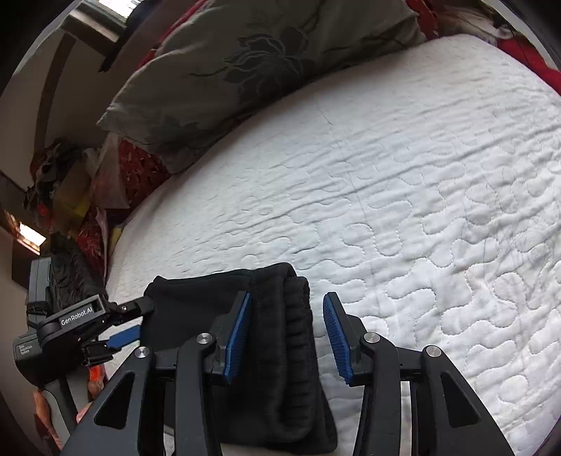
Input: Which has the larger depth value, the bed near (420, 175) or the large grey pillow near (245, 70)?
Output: The farther one is the large grey pillow.
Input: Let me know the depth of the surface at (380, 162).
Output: About 15.5 centimeters from the camera.
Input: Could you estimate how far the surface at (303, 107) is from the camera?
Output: It's roughly 25.9 centimeters from the lens.
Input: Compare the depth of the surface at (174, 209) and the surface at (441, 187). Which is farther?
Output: The surface at (174, 209) is further.
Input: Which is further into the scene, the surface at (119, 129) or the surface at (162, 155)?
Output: The surface at (162, 155) is the more distant one.
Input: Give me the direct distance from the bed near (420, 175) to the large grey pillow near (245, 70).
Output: Close to 32.0 centimeters.
